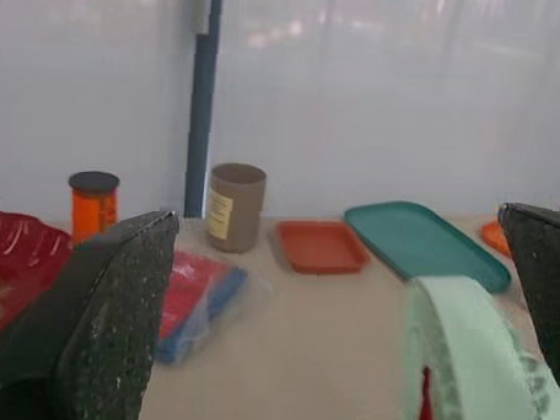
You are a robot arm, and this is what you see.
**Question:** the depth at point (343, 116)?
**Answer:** 827 millimeters.

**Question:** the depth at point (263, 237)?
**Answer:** 677 millimeters.

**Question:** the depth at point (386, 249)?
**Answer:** 697 millimeters.

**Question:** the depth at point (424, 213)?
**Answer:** 808 millimeters.

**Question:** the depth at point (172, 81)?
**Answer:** 738 millimeters.

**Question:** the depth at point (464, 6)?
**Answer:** 802 millimeters.

